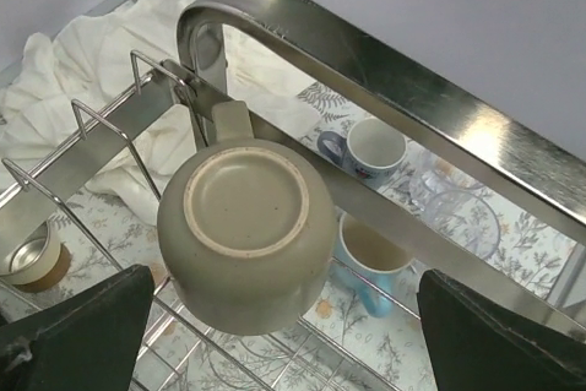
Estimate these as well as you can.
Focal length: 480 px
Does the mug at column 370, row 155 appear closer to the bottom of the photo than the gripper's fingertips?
Nope.
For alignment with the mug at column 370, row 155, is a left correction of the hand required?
nope
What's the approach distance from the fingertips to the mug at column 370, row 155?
317 millimetres forward.
